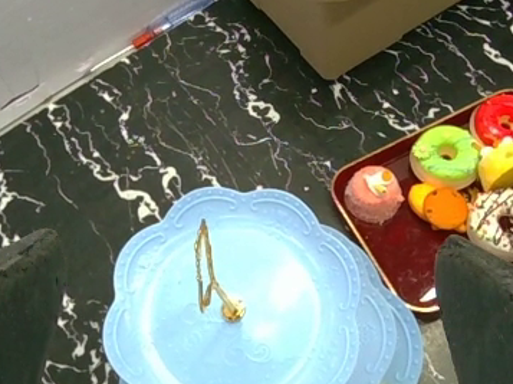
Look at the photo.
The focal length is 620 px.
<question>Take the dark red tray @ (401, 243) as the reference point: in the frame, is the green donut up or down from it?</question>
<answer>up</answer>
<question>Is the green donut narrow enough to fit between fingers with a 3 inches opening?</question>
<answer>yes</answer>
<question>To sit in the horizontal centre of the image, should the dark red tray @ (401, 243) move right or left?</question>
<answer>left</answer>
